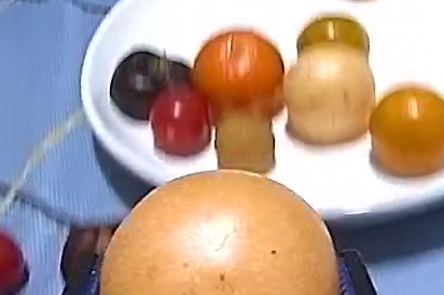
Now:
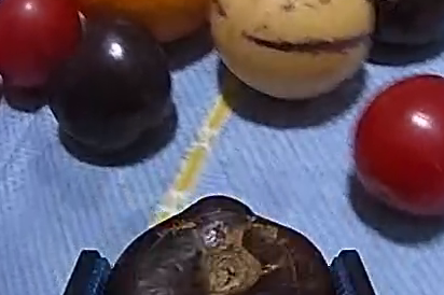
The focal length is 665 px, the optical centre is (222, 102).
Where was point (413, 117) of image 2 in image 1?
out of view
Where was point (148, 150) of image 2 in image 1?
out of view
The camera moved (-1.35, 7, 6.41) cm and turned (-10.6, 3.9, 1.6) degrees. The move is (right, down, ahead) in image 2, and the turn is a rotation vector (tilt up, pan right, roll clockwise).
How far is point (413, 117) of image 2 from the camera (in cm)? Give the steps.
Same point in image 1: out of view, so can't triangulate
Depth ≈ 13.0 cm
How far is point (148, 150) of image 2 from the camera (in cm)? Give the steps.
Same point in image 1: out of view, so can't triangulate
Depth ≈ 16.7 cm
